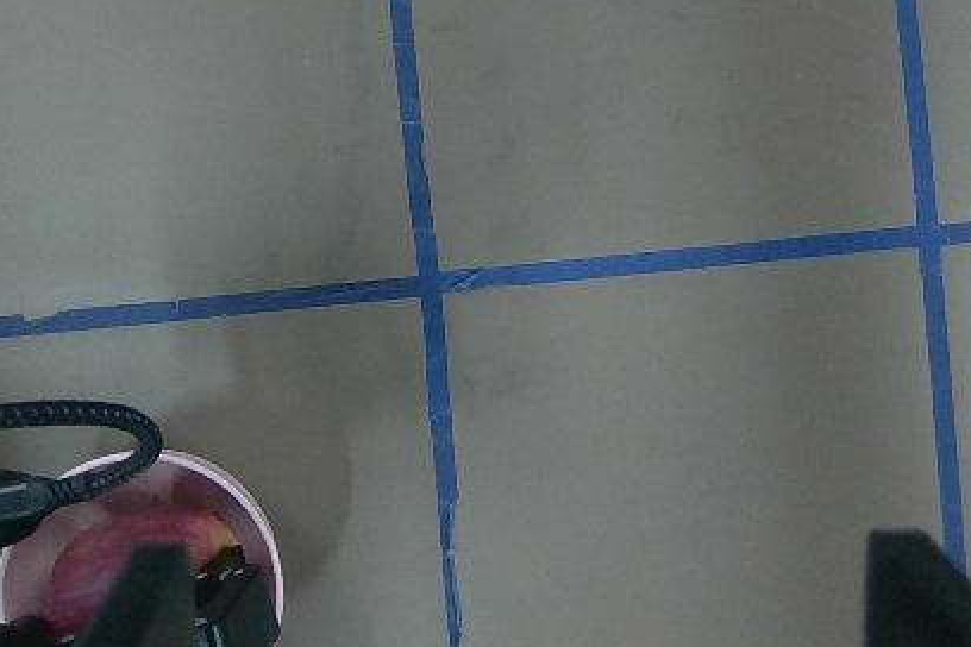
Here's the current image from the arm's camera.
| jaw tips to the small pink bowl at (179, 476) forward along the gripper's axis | 31.7 cm |
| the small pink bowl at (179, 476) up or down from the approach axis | down |
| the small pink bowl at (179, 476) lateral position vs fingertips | left 13.0 cm |
